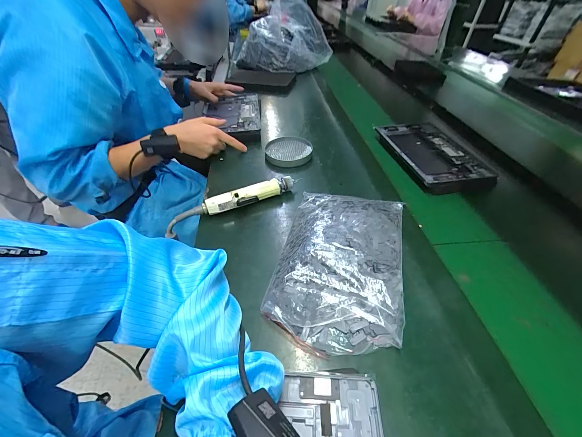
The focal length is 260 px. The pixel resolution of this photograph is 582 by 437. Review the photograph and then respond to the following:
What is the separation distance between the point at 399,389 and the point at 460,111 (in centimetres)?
153.5

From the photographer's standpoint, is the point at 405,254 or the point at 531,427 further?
the point at 405,254

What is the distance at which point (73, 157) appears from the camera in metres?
0.465

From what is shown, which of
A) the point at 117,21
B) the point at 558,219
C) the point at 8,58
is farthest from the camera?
the point at 558,219

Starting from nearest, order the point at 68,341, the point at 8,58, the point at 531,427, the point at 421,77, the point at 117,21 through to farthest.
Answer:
1. the point at 68,341
2. the point at 531,427
3. the point at 8,58
4. the point at 117,21
5. the point at 421,77

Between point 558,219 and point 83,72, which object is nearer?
point 83,72

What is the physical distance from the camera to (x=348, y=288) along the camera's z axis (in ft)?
1.164

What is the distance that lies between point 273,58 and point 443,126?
699mm

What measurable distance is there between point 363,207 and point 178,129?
415 millimetres

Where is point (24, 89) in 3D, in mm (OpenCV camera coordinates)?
(-415, -200, 405)

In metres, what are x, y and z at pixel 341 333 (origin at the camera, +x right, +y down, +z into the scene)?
(0.064, 0.147, 0.332)

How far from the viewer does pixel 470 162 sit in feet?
1.980

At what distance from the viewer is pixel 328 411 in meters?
0.254

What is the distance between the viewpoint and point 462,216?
1.634 feet

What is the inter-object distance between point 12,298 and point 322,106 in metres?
0.871

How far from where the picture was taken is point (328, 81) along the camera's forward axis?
1.033m

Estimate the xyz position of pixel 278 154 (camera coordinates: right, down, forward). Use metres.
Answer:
(-0.030, -0.158, 0.642)

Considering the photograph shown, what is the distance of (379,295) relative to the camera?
1.135 feet

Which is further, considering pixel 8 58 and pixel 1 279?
pixel 8 58

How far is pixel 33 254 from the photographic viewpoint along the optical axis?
0.566 feet

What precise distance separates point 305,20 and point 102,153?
951 millimetres

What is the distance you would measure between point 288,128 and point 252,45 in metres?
0.546

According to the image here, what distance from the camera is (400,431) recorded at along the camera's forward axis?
0.862 ft
